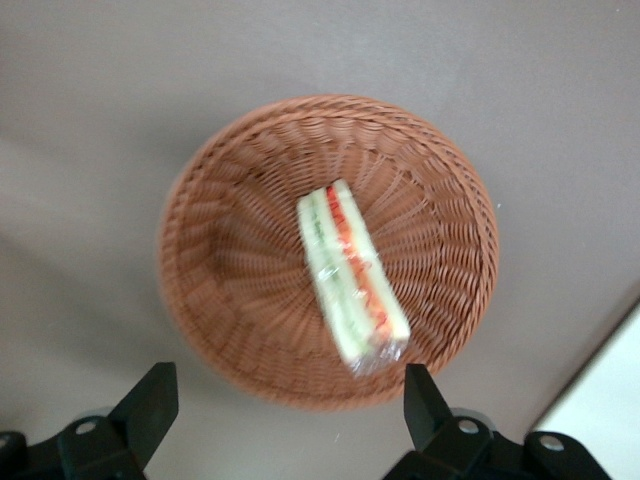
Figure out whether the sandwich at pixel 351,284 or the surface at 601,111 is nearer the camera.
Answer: sandwich at pixel 351,284
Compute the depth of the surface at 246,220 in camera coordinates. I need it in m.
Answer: 0.365
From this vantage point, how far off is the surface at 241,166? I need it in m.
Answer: 0.333
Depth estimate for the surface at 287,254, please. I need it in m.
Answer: 0.376
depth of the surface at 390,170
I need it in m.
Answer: 0.347
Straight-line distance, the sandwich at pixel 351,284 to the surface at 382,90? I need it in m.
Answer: 0.172
